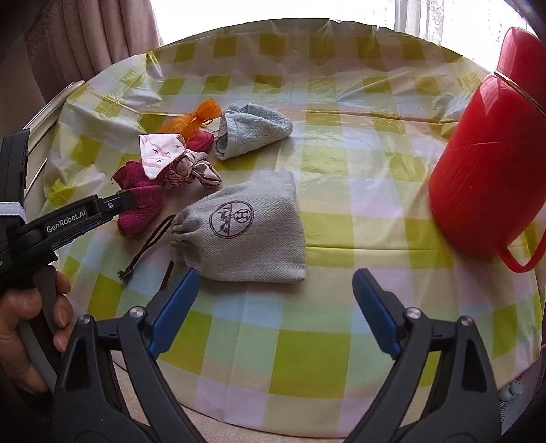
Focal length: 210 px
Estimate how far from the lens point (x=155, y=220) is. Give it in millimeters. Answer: 218 mm
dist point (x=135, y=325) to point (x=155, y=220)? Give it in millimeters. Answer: 185 mm
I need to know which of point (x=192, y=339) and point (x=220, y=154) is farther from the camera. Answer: point (x=220, y=154)
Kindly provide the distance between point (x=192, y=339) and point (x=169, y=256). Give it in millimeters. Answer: 87 mm
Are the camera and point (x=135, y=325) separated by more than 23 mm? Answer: yep
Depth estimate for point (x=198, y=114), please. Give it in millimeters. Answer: 246 mm
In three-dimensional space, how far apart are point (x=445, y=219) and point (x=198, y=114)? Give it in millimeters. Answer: 318 mm
